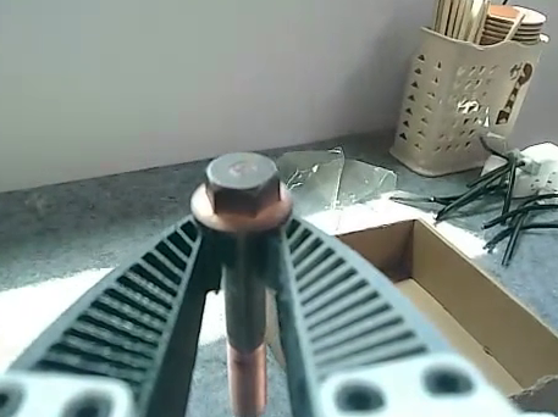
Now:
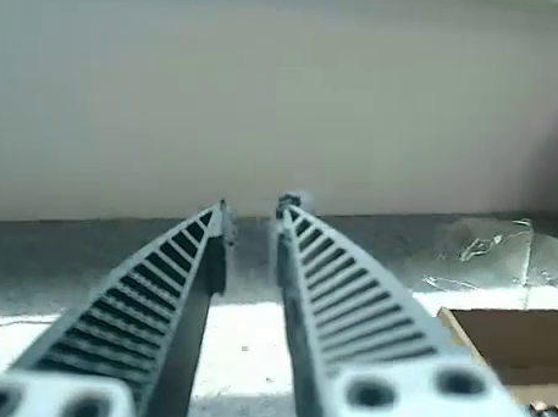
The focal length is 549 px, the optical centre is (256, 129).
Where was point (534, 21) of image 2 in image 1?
out of view
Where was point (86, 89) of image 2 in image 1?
out of view
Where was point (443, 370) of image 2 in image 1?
on the gripper
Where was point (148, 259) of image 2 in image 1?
on the gripper
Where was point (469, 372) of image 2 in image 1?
on the gripper
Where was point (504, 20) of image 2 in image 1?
out of view
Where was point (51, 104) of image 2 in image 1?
out of view
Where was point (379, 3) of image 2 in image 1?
out of view
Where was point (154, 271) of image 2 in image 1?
on the gripper
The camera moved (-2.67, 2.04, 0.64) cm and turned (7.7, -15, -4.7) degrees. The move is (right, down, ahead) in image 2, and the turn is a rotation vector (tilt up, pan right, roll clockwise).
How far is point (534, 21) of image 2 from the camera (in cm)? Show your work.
Same point in image 1: out of view, so can't triangulate
Depth ≈ 55.4 cm
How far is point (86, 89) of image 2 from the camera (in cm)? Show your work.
Same point in image 1: out of view, so can't triangulate
Depth ≈ 46.9 cm
